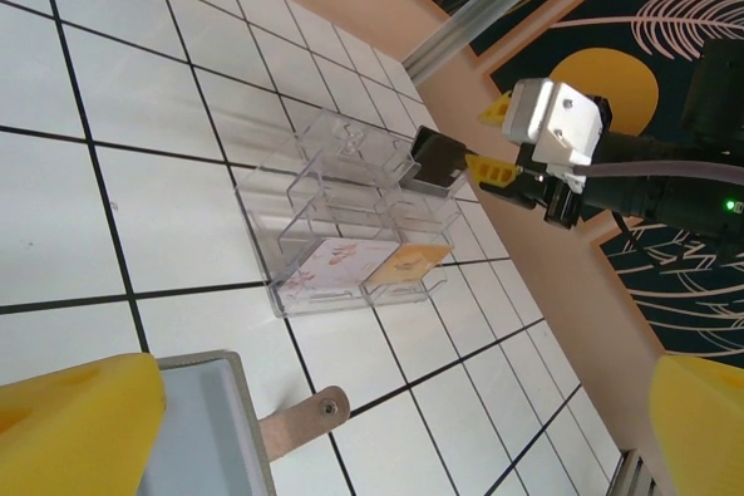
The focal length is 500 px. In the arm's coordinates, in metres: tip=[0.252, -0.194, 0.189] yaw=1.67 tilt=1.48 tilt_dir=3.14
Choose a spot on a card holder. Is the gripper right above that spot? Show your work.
Card holder: at (200, 440)
Where the gripper would land: below the image
Error right in the image ≈ 0.041 m
Error up in the image ≈ 0.068 m
Image right, in the arm's axes = (cos(yaw), sin(yaw)) = (cos(1.67), sin(1.67)) = (-0.099, 0.995)
Image up, in the arm's axes = (-sin(yaw), cos(yaw)) = (-0.995, -0.099)
Move = error right * image right + error up * image up = 0.041 * (-0.099, 0.995) + 0.068 * (-0.995, -0.099) = (-0.072, 0.034) m
New position = tip + move = (0.252, -0.194) + (-0.072, 0.034) = (0.180, -0.160) m
Distance to move = sqrt((-0.072)^2 + 0.034^2) = 0.080 m
Lined up (within 0.02 m)? 0.080 >= 0.02, so no
